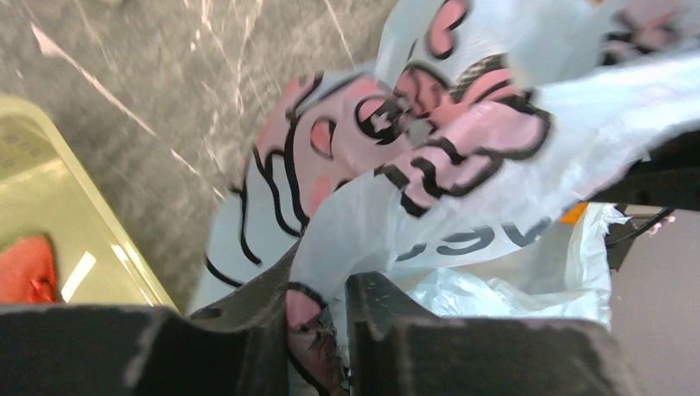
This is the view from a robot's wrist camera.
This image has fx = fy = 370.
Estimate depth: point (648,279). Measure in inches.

Point (648,279) has a depth from the camera of 19.0 inches.

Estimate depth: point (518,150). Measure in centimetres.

From where the picture was taken, point (518,150) is about 10.7 centimetres away.

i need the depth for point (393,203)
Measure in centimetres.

The depth of point (393,203) is 10.7 centimetres.

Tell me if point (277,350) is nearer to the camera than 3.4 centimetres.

Nope.

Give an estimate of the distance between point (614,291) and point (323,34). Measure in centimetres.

The distance from point (614,291) to point (323,34) is 45.0 centimetres.

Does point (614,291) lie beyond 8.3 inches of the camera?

Yep.

